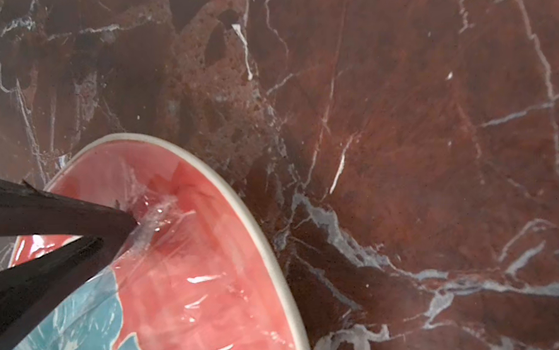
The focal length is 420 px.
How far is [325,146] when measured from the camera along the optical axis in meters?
0.160

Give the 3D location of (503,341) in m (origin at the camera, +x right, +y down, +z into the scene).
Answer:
(0.064, 0.044, 0.107)

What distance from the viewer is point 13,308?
6.76 inches

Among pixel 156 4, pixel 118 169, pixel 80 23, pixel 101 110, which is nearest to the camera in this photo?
pixel 118 169

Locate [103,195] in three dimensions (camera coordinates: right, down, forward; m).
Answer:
(-0.077, 0.011, 0.211)

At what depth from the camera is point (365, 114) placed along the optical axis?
150mm

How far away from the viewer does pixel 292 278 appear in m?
0.161

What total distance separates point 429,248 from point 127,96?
0.186 metres

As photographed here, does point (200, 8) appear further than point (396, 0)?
Yes

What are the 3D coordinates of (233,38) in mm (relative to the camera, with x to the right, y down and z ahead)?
(-17, -53, 201)

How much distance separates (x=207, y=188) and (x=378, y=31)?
0.079m

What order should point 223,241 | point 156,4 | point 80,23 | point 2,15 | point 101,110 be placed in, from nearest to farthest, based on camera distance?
1. point 223,241
2. point 156,4
3. point 101,110
4. point 80,23
5. point 2,15

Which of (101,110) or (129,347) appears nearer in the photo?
(129,347)

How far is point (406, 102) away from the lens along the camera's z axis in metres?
0.141

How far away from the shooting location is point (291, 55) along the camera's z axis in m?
0.177

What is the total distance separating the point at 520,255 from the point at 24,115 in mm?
331

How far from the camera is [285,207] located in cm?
16.8

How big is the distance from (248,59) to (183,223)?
0.069 m

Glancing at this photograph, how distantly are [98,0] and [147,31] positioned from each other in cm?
5.6

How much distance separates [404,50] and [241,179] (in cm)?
8.3

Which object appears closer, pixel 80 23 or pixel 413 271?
pixel 413 271

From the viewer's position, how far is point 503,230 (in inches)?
4.44

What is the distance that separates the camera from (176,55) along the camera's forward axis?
22.7 centimetres
